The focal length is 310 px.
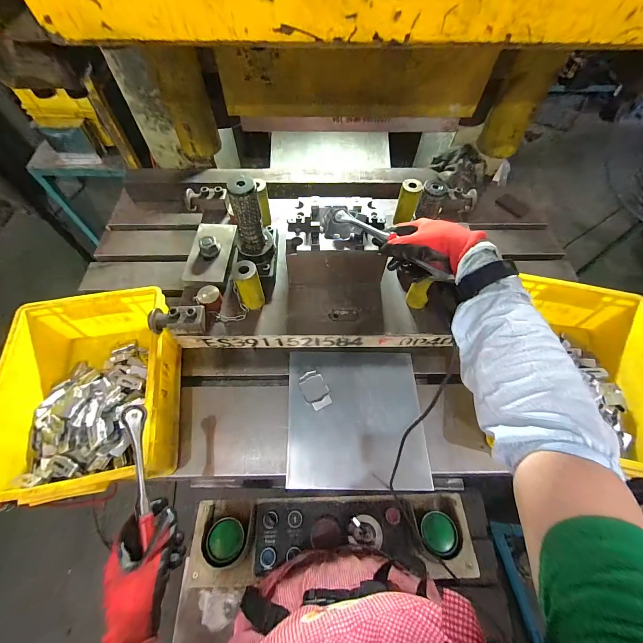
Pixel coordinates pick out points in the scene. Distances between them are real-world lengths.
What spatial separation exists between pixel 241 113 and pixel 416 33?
239 mm

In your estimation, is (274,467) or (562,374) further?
(274,467)

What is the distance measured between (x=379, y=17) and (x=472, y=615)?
34.7 cm

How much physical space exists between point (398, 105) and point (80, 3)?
26.3 cm

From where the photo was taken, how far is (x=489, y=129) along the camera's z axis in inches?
11.92

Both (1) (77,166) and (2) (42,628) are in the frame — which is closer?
(1) (77,166)

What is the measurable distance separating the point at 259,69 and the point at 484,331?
1.109 feet

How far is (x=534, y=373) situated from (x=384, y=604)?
9.81 inches

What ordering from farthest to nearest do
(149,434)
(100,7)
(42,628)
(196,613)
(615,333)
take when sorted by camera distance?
(42,628) > (196,613) > (615,333) > (149,434) > (100,7)

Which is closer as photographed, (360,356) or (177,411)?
(177,411)

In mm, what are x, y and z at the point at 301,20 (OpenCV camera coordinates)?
(-7, -104, 105)

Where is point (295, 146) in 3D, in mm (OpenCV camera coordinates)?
(-98, -661, 1154)

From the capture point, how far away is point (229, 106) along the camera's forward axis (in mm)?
290

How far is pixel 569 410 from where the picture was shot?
271 mm

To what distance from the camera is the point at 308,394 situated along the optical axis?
24.43 inches

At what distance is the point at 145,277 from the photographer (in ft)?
2.511

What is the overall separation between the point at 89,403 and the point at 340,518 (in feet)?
1.757

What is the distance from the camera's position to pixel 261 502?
0.647 meters

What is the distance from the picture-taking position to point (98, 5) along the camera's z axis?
0.334 feet

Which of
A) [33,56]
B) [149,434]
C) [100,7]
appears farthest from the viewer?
[149,434]

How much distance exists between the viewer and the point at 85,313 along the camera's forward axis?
0.605 m

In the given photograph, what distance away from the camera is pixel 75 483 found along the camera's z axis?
0.438 m

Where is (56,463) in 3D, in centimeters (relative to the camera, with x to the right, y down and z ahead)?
(-43.8, 23.4, 50.4)
